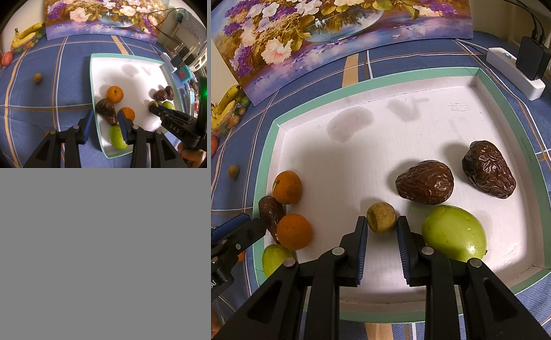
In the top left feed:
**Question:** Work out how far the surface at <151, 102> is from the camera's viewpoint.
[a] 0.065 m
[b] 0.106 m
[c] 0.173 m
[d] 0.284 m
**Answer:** c

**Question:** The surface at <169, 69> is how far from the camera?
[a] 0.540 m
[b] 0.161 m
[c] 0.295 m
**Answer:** c

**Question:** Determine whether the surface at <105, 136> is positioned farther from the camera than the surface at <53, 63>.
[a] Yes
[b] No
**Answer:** b

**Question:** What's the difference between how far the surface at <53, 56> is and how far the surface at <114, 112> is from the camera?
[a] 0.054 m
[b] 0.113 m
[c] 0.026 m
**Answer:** a

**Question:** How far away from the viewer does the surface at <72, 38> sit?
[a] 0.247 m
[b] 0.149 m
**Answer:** a

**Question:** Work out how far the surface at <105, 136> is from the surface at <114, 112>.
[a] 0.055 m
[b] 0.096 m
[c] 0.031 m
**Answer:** a

